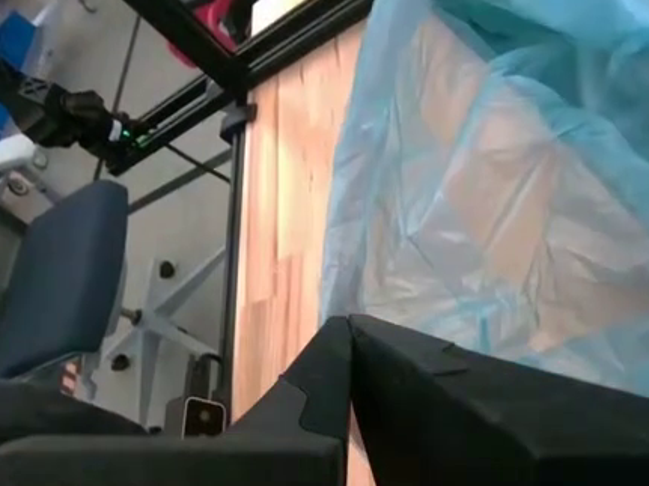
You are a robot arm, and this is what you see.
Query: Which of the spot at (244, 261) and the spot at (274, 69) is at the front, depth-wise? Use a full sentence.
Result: Looking at the spot at (244, 261) and the spot at (274, 69), the camera sits closer to the spot at (244, 261).
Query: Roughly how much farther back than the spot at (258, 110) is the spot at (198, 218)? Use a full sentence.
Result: The extra depth of the spot at (198, 218) over the spot at (258, 110) is 133.5 cm.
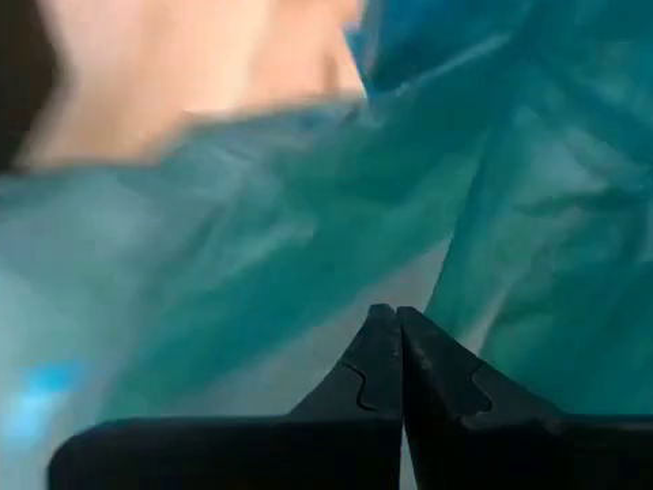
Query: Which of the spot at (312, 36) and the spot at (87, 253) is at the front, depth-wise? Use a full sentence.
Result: Looking at the spot at (312, 36) and the spot at (87, 253), the camera sits closer to the spot at (87, 253).
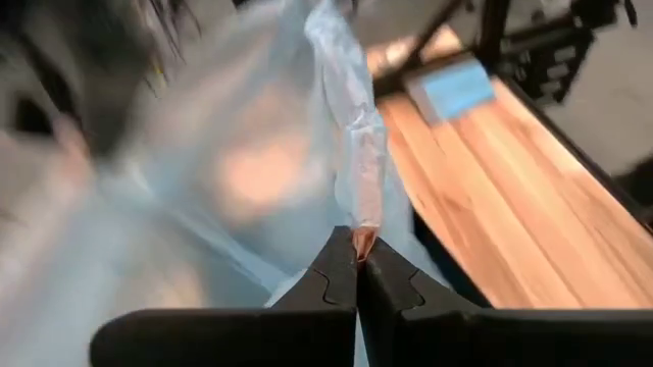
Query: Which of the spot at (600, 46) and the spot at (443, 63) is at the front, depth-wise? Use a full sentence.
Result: Looking at the spot at (600, 46) and the spot at (443, 63), the camera sits closer to the spot at (443, 63).
